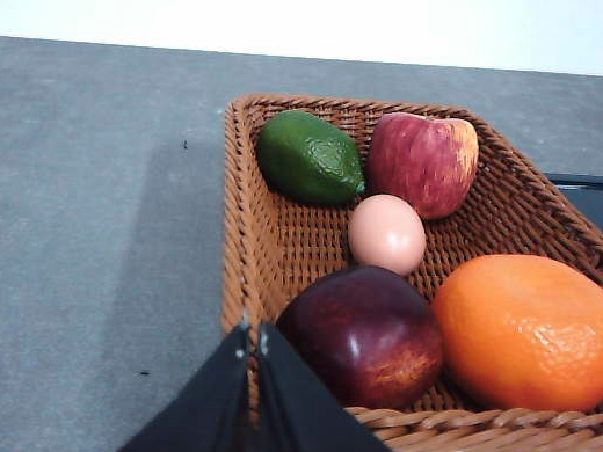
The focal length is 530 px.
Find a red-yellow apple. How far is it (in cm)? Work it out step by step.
Position in the image: (426, 162)
Endpoints: (367, 160), (475, 173)
Size in pixels = sqrt((475 - 367)^2 + (173 - 160)^2) = 109 px
Physical size ≈ 6.9 cm
Distance = focal length * physical size / size in pixels = 530 * 6.9 / 109 = 33.6 cm
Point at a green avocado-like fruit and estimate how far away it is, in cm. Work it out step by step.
Position in the image: (310, 157)
Endpoints: (259, 135), (365, 188)
Size in pixels = sqrt((365 - 259)^2 + (188 - 135)^2) = 119 px
Physical size ≈ 8.2 cm
Distance = focal length * physical size / size in pixels = 530 * 8.2 / 119 = 36.5 cm
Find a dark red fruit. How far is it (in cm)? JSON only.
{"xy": [365, 333], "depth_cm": 19.8}
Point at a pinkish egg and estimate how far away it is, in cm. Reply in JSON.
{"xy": [385, 232], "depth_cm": 29.2}
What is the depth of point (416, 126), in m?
0.333
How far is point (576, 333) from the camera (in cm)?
20.4
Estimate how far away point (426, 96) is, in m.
0.626
